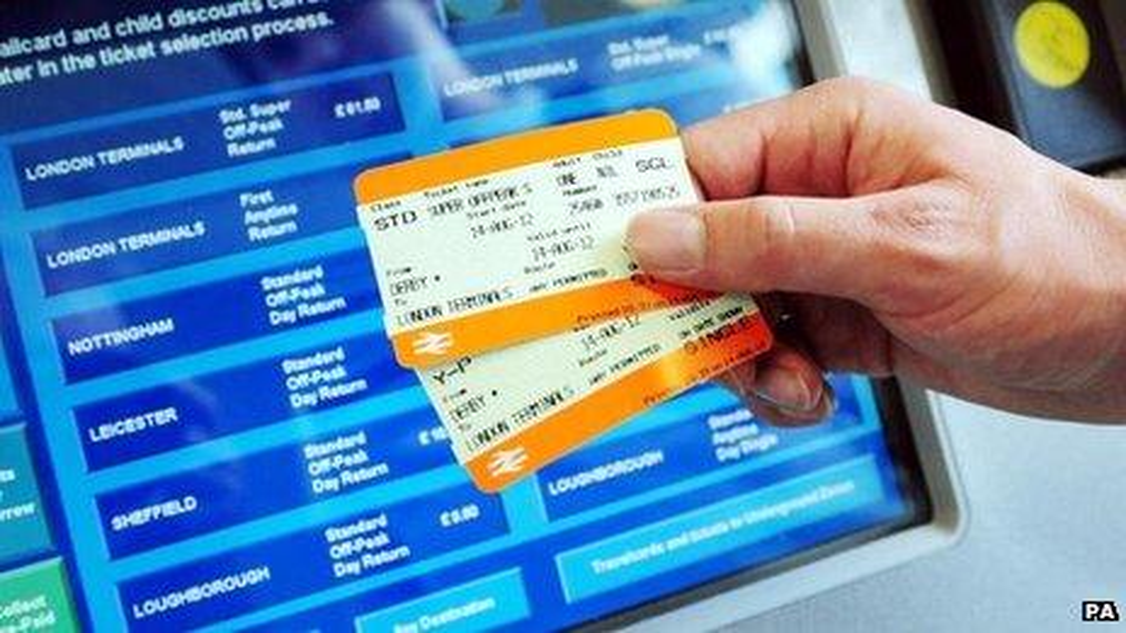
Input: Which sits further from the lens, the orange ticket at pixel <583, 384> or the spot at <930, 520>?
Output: the spot at <930, 520>
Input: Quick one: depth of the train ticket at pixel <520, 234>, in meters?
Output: around 0.528 m
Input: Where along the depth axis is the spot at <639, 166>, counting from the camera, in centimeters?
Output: around 54.2 cm
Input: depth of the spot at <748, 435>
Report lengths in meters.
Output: around 0.652 m
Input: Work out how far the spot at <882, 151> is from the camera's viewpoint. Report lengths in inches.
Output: around 22.4 in
